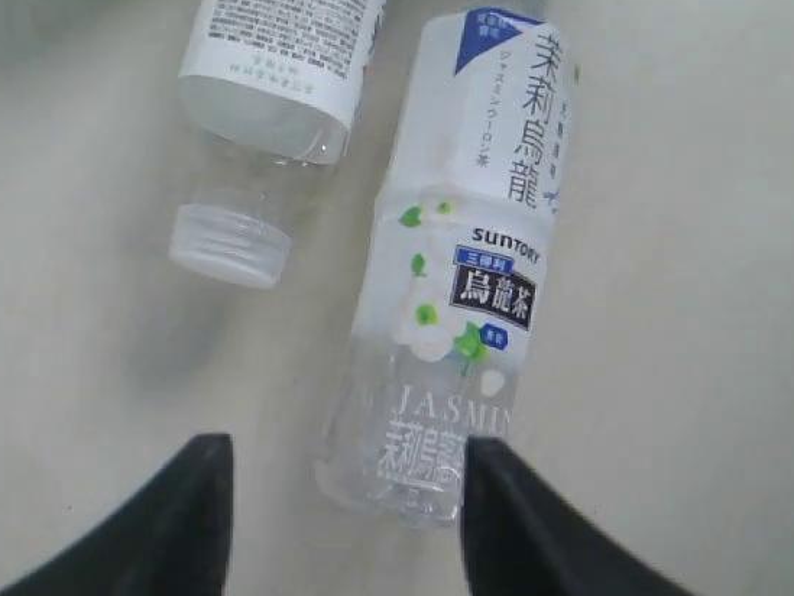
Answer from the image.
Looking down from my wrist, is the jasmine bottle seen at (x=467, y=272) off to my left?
no
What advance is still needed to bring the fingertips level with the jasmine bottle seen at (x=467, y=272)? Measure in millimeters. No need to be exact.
around 114 millimeters
